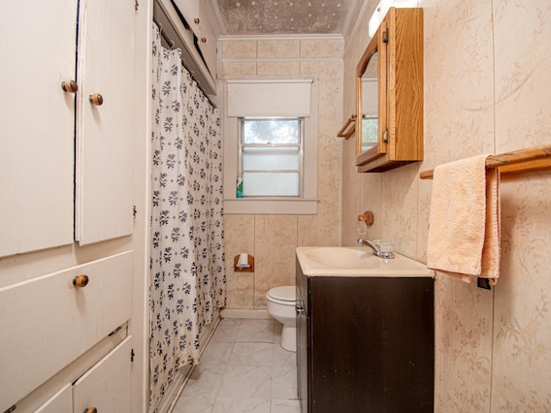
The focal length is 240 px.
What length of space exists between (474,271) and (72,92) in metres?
1.05

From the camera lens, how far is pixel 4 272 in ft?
1.56

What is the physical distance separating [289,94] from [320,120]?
0.38 metres

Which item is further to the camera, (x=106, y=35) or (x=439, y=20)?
(x=439, y=20)

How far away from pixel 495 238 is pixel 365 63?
1084 mm

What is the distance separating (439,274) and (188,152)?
1.41 m

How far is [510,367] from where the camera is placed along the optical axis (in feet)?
1.92

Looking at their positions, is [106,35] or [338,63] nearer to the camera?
[106,35]

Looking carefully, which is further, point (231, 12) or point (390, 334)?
point (231, 12)

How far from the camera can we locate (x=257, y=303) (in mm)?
2323

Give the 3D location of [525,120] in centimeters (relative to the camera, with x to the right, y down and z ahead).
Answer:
(56, -19, 56)

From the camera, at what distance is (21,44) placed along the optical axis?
1.60 feet

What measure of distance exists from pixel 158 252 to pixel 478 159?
130cm

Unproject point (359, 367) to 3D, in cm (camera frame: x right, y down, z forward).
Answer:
(29, 57, 85)

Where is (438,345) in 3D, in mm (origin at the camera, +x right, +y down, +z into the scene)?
(558, 476, 835)

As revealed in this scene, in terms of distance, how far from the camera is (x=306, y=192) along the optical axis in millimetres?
2330

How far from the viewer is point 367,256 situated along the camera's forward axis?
48.7 inches

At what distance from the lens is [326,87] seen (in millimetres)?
2312

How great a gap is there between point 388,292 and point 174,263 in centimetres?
107

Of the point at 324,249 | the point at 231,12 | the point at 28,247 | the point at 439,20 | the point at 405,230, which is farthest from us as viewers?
the point at 231,12

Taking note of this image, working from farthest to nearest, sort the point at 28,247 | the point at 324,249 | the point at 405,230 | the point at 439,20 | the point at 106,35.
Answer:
the point at 324,249 → the point at 405,230 → the point at 439,20 → the point at 106,35 → the point at 28,247

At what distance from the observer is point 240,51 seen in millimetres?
2300

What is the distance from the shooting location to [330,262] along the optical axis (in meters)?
1.36
